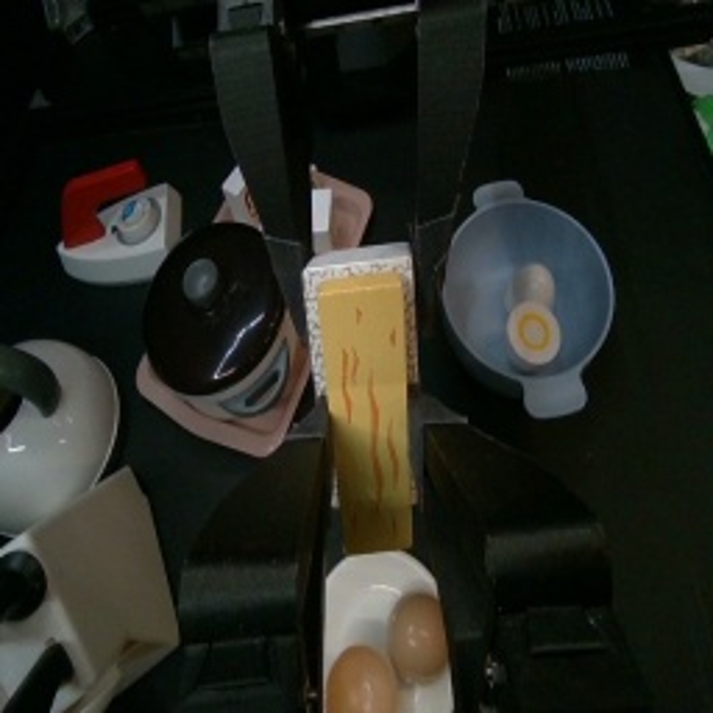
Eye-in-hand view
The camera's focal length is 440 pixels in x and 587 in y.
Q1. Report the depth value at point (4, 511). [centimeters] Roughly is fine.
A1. 32

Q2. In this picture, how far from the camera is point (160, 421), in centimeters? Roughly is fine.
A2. 38

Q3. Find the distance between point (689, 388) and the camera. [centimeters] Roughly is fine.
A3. 34

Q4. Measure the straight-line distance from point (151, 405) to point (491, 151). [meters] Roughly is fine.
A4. 0.38

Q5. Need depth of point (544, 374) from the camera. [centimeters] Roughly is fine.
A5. 32

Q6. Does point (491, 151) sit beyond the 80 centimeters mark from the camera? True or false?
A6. false

